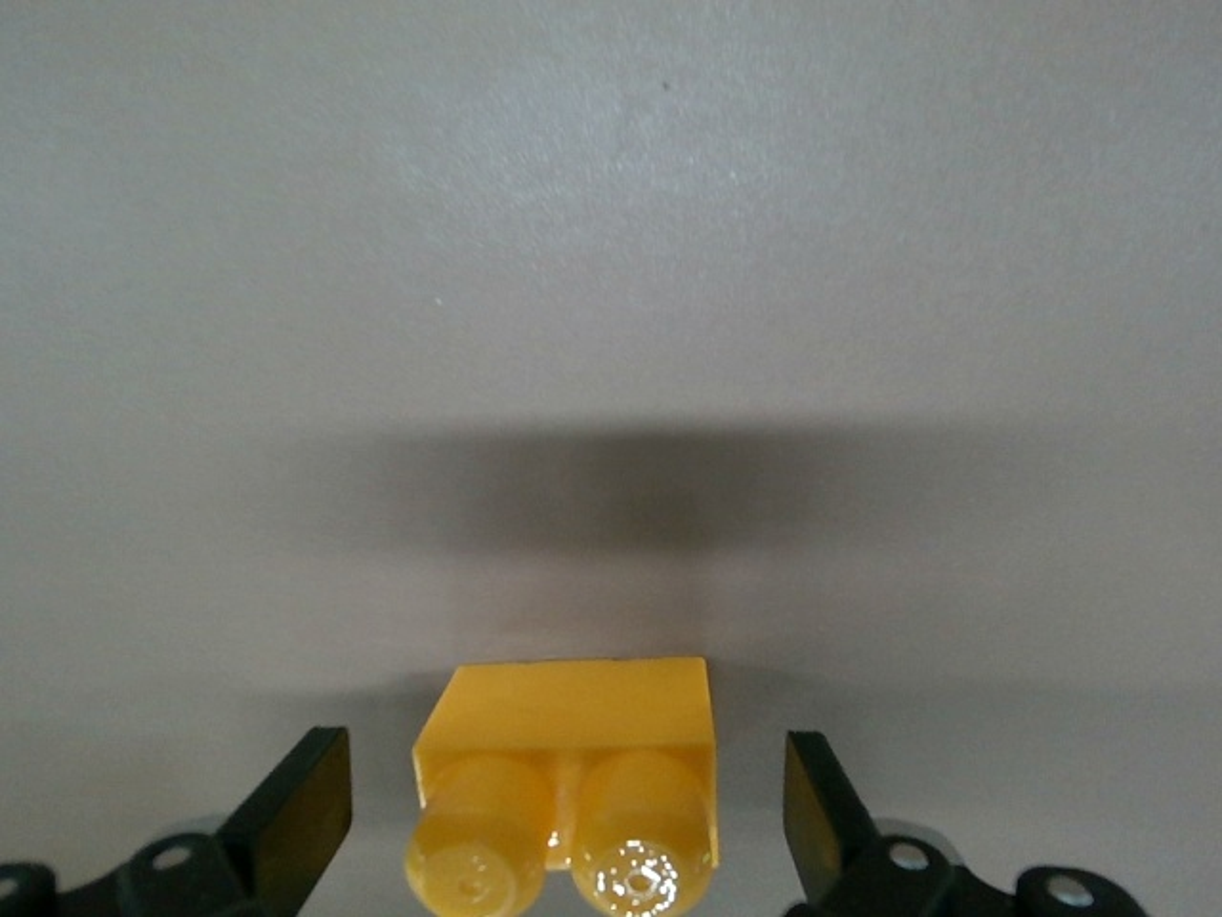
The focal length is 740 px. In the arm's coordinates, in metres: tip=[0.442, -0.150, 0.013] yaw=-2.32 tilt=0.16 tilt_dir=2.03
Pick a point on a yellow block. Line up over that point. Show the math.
Yellow block: pixel (566, 791)
Going straight down, the gripper lands at: (570, 746)
Gap right in the image ≈ 0.001 m
Gap up in the image ≈ 0.000 m
Image right, in the arm's axes = (cos(yaw), sin(yaw)) = (cos(-2.32), sin(-2.32)) = (-0.681, -0.732)
Image up, in the arm's axes = (-sin(yaw), cos(yaw)) = (0.732, -0.681)
Move = gap right * image right + gap up * image up = 0.001 * (-0.681, -0.732) + 0.000 * (0.732, -0.681) = (-0.001, -0.001) m
New position = tip + move = (0.442, -0.150) + (-0.001, -0.001) = (0.441, -0.151) m
Length of the move = sqrt((-0.001)^2 + (-0.001)^2) = 0.001 m
Lined up to begin with (within 0.02 m)? 0.001 < 0.02, so yes
